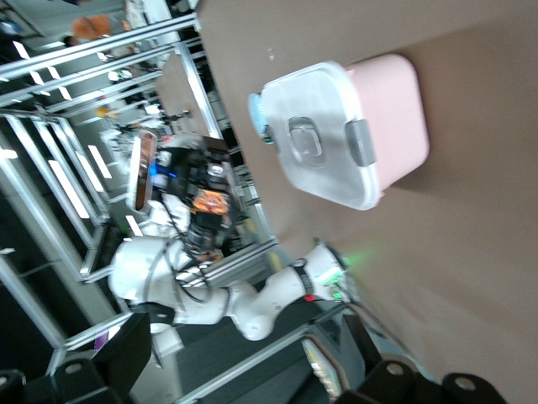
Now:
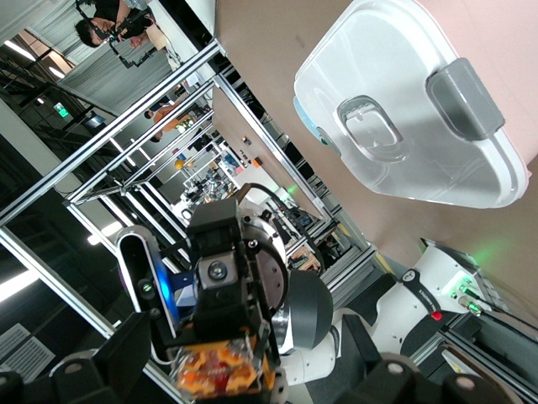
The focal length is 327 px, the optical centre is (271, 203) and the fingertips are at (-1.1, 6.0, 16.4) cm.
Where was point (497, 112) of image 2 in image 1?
[374, 154]
